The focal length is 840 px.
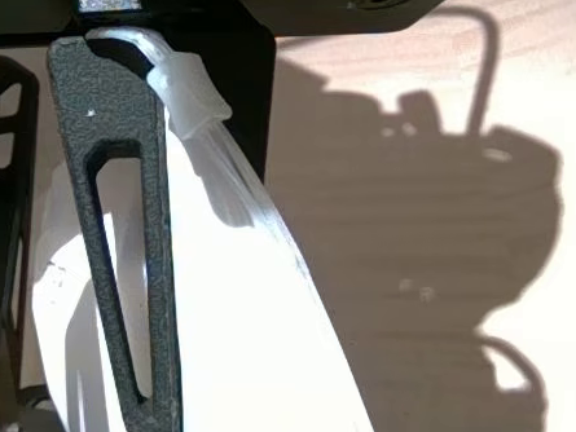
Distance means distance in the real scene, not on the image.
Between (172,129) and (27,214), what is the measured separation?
510mm

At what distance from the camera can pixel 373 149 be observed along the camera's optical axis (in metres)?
0.374

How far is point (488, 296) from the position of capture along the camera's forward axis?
1.066ft

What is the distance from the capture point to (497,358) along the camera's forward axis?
0.311 metres

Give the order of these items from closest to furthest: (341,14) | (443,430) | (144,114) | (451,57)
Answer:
(144,114)
(341,14)
(443,430)
(451,57)

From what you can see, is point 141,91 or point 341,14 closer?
point 141,91

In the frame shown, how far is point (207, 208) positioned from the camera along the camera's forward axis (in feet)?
0.429

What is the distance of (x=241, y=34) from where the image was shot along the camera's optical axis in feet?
0.492

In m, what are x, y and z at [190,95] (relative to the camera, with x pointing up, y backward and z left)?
(0.020, -0.134, 0.016)

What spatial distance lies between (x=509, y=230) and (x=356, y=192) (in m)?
0.064

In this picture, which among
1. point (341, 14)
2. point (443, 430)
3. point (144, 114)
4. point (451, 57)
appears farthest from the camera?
point (451, 57)

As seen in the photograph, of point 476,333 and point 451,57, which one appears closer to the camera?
point 476,333

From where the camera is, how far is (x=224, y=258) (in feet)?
0.422

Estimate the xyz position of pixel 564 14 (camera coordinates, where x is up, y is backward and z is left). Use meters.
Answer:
(0.094, -0.393, -0.127)

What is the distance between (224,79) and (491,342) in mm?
199

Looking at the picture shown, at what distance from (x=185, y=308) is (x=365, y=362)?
0.201m

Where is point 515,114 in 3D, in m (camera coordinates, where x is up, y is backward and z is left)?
(0.045, -0.369, -0.097)

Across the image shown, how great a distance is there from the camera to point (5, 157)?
631mm

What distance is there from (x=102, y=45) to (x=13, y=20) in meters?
0.028

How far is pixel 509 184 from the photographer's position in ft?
1.150

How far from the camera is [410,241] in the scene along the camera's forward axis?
34.5 centimetres

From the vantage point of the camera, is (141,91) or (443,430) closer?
(141,91)
